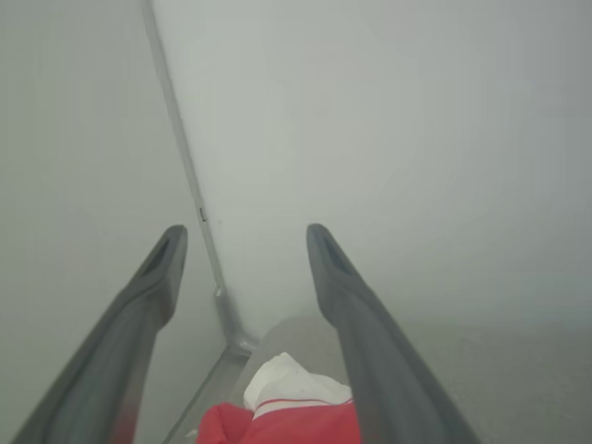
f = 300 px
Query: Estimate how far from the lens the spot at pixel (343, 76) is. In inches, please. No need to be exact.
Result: 20 inches.
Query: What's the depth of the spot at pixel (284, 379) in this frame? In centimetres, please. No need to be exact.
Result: 31 centimetres.
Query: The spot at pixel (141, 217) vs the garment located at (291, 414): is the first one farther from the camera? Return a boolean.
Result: True
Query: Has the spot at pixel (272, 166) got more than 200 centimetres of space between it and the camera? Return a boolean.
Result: False
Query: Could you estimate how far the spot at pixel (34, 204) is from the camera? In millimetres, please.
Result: 386 millimetres.
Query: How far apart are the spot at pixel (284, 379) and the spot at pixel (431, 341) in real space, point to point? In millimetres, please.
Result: 213 millimetres.
